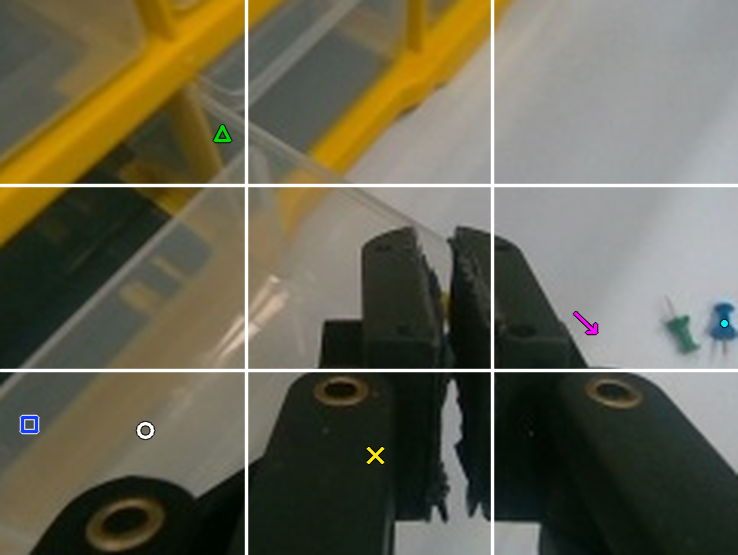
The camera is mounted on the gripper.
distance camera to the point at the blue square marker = 15.9 cm
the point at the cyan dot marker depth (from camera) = 25.3 cm
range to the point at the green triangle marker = 19.2 cm
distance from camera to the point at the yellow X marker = 6.3 cm
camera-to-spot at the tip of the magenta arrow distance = 25.8 cm
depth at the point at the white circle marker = 22.5 cm
